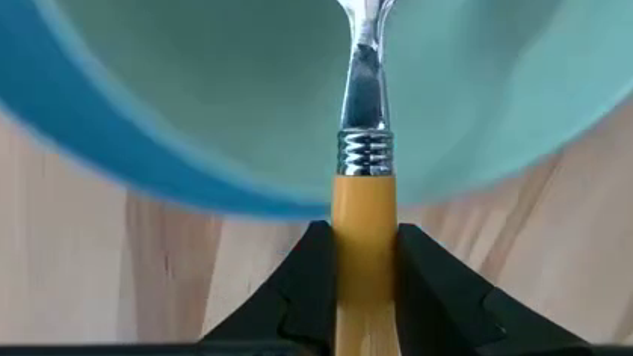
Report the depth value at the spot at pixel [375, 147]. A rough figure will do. about 10 cm
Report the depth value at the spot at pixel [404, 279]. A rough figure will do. about 9 cm
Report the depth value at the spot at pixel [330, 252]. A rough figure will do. about 9 cm
